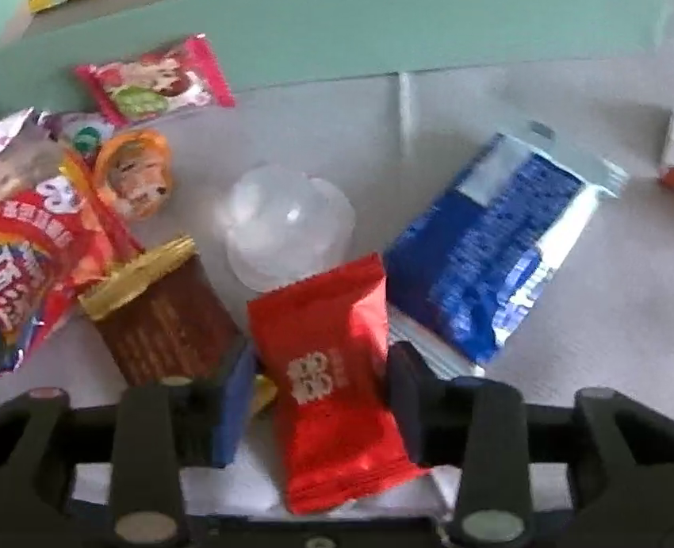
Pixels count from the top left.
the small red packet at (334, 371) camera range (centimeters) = 14.5
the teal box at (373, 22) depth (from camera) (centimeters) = 22.1
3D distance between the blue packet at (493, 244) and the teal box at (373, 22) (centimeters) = 10.4
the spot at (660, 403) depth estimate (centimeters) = 16.1
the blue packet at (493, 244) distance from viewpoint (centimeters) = 18.7
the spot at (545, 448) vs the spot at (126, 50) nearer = spot at (545, 448)
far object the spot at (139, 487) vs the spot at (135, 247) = spot at (135, 247)
